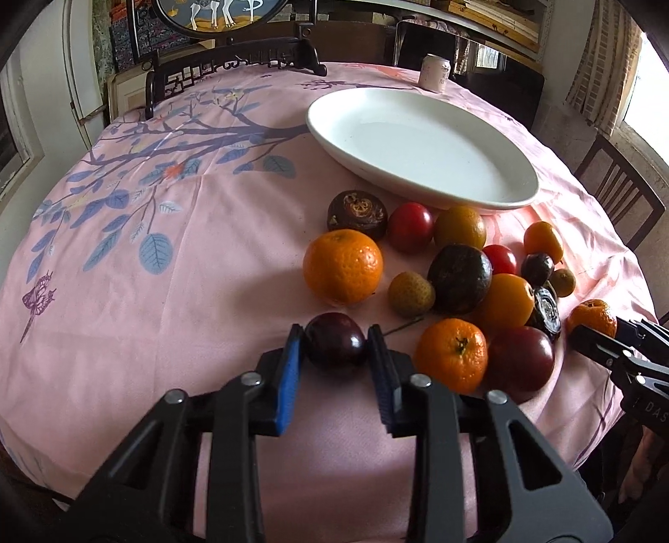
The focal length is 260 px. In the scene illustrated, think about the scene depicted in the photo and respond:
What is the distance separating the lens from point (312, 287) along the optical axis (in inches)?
4.88

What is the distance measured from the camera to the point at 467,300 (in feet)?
0.399

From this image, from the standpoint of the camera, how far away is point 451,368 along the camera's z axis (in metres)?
0.096

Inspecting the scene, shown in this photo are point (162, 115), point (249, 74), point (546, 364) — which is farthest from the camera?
point (249, 74)

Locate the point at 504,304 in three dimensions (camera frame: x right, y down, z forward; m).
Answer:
(0.091, 0.018, 0.116)

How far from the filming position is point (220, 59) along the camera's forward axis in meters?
0.361

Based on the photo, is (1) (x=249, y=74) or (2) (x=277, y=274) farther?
(1) (x=249, y=74)

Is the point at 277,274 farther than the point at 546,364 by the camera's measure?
Yes

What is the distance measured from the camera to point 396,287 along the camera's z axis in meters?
0.132

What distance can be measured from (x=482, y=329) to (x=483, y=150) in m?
0.254

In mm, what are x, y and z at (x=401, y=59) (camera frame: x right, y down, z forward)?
(331, -1032, 912)

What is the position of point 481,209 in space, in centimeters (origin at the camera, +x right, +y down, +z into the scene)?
(10.4, -4.3, 15.7)

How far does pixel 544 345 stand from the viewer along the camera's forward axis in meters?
0.091

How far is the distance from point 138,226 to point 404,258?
0.674ft

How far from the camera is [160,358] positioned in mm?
110

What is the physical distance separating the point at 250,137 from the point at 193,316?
0.206 metres

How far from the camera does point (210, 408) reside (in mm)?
68

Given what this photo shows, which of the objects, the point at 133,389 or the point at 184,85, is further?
the point at 184,85

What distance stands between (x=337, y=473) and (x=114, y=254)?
0.678ft

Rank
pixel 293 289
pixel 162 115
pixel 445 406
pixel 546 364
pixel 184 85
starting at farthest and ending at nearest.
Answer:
1. pixel 184 85
2. pixel 162 115
3. pixel 293 289
4. pixel 546 364
5. pixel 445 406

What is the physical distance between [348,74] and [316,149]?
410 millimetres

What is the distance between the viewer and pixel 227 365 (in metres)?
0.114

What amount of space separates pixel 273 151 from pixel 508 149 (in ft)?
0.916
